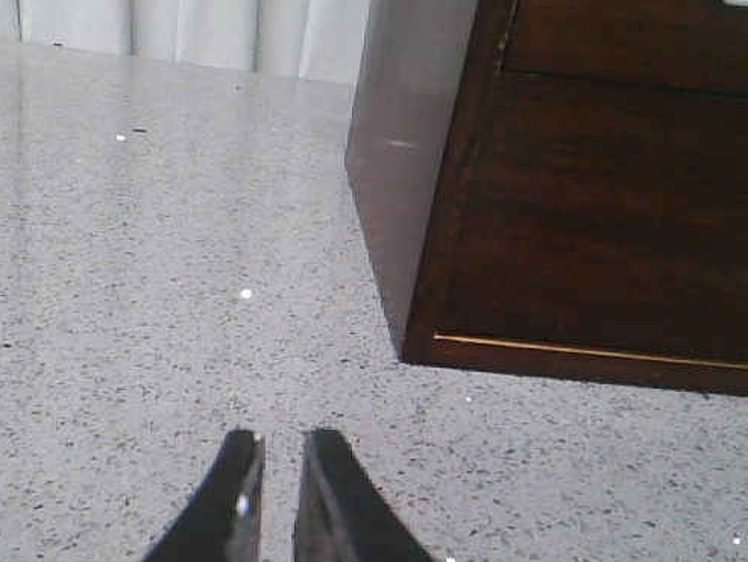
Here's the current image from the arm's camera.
What is the full left/right, up/down, forward/back move of the jaws toward the drawer at (621, 14)? A rough figure will do. Use a full sentence.
Expressed in the hand's own frame, the displacement to the drawer at (621, 14) is 4 in right, 3 in up and 6 in forward.
